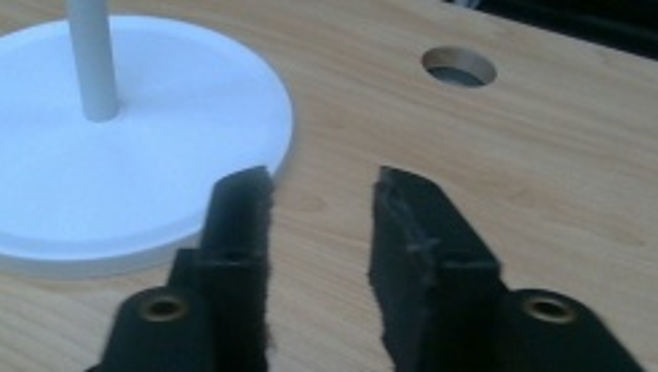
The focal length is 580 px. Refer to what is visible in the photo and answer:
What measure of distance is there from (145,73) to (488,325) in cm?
30.4

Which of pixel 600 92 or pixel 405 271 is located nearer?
pixel 405 271

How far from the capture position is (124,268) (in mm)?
246

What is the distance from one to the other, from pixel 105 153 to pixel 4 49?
0.12m

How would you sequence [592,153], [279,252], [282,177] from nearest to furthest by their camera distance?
[279,252] → [282,177] → [592,153]

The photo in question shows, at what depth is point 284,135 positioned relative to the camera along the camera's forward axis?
12.28 inches

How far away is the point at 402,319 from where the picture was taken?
8.6cm

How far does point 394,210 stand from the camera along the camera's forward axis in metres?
0.09

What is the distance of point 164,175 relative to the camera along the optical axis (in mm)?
282

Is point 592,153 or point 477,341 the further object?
point 592,153

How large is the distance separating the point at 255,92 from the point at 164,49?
72 mm

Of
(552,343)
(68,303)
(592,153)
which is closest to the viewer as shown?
(552,343)

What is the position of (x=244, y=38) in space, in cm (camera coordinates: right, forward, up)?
(-5.9, 39.9, 10.2)

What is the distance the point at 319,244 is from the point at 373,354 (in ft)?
0.20

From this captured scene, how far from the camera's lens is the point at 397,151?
33.0 cm

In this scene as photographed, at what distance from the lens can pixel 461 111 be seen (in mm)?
365

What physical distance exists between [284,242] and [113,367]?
0.21 m

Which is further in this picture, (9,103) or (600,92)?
(600,92)

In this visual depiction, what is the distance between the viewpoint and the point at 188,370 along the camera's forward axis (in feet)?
0.19

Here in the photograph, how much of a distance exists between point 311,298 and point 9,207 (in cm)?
14.5

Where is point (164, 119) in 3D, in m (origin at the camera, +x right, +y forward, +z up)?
(-0.090, 0.312, 0.037)

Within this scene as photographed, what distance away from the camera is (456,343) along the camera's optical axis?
3.13 inches

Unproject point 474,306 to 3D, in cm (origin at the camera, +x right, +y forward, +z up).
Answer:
(1.9, 7.8, -1.6)
